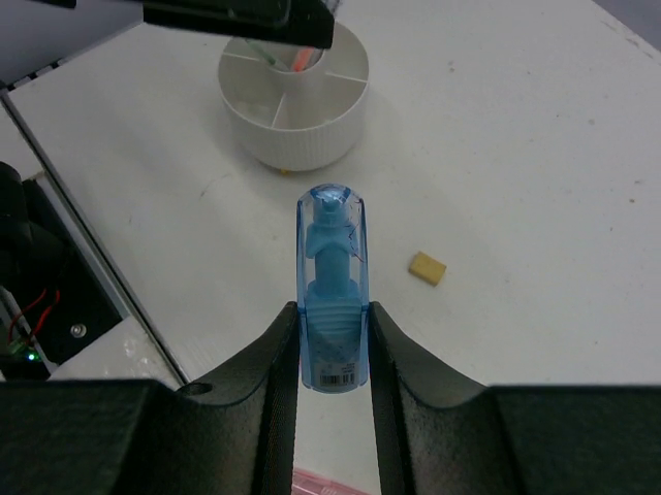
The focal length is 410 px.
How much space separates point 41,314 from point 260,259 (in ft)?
0.70

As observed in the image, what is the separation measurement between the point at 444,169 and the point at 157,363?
36.2cm

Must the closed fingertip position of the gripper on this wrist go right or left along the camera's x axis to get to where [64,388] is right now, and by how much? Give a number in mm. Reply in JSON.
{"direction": "left", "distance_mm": 22}

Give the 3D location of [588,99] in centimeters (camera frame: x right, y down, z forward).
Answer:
(31.0, -19.2, 49.8)

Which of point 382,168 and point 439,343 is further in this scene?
point 382,168

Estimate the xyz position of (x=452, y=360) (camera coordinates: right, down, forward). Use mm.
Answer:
(110, 103, 391)

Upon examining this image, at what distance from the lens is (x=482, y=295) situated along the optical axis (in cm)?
41.3

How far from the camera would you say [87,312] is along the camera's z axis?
38.8cm

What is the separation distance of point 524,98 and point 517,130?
0.164 ft

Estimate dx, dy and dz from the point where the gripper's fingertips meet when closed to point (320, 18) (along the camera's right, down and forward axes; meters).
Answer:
(-0.006, -0.109, 0.006)

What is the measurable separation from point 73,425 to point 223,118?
1.620ft

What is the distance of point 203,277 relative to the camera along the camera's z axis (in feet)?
1.36

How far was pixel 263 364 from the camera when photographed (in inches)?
3.44

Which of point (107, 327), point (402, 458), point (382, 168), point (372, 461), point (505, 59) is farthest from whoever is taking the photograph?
point (505, 59)

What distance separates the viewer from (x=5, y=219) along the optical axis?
0.30 m

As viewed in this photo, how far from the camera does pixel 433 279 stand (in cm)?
40.6

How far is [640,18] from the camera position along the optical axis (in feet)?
1.80

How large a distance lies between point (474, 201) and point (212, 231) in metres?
0.29

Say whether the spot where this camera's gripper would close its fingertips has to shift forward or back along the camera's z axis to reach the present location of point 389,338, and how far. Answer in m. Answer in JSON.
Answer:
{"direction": "back", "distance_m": 0.045}

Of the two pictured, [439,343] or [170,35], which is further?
[170,35]

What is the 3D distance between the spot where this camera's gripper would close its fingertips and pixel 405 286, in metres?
0.28

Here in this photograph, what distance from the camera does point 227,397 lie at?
0.212ft

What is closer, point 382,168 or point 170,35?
point 382,168

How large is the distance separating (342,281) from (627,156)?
49.6cm

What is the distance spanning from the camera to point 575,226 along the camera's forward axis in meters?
0.44

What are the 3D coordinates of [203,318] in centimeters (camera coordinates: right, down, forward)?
(-13.3, 6.3, 40.0)

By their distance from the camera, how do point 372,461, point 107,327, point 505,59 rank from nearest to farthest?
point 372,461 → point 107,327 → point 505,59
